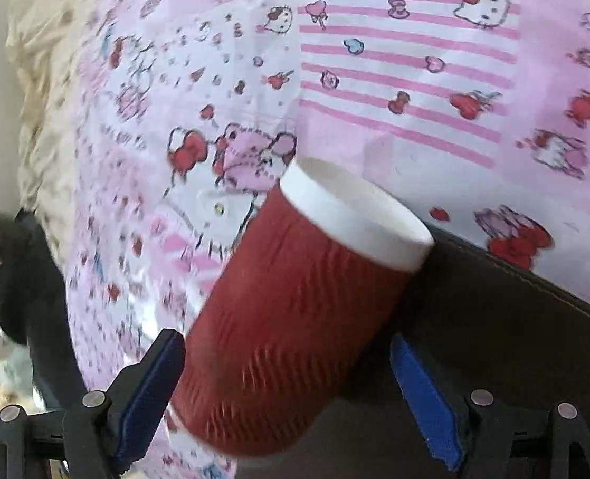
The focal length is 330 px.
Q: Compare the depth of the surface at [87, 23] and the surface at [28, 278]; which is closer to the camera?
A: surface at [87, 23]
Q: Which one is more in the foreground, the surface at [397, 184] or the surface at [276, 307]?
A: surface at [276, 307]
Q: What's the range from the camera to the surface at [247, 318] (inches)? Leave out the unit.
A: 4.3
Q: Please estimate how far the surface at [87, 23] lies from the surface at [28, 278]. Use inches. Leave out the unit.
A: 32.7
